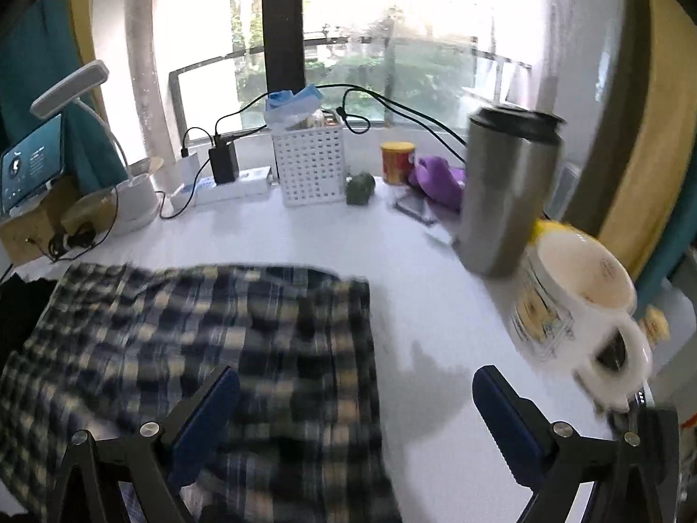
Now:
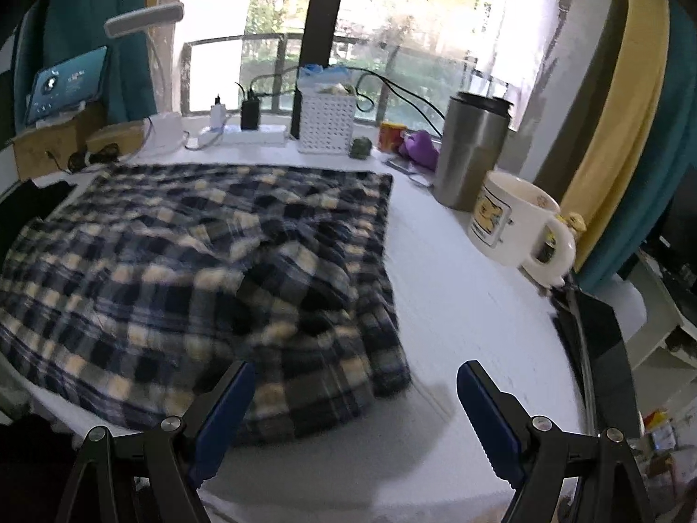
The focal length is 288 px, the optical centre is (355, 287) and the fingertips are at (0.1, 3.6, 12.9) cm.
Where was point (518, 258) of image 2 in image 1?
[573, 364]
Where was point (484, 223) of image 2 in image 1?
[532, 328]
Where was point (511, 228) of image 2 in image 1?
[570, 343]
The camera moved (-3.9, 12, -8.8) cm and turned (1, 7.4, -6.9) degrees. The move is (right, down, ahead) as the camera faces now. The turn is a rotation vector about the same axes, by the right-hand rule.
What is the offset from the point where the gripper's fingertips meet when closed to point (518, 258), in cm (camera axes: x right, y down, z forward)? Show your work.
Same point in image 1: (573, 364)
Lens distortion: too large to triangulate
Depth by eye ≈ 28.8 cm
Right of the camera ≈ 18.5 cm
Down from the camera ≈ -3.2 cm
Offset = (right, down, depth) - fingertips = (18.5, -3.2, 28.8) - (0.1, 3.6, 12.9) = (18.4, -6.8, 15.9) cm
Would the fingertips close on that exact spot? no
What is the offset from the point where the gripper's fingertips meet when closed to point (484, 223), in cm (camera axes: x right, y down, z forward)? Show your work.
Same point in image 1: (532, 328)
Lens distortion: too large to triangulate
Depth by eye ≈ 29.4 cm
Right of the camera ≈ 14.4 cm
Down from the camera ≈ -7.2 cm
Offset = (right, down, depth) - fingertips = (14.4, -7.2, 29.4) - (0.1, 3.6, 12.9) = (14.3, -10.8, 16.5) cm
Would the fingertips close on that exact spot? no
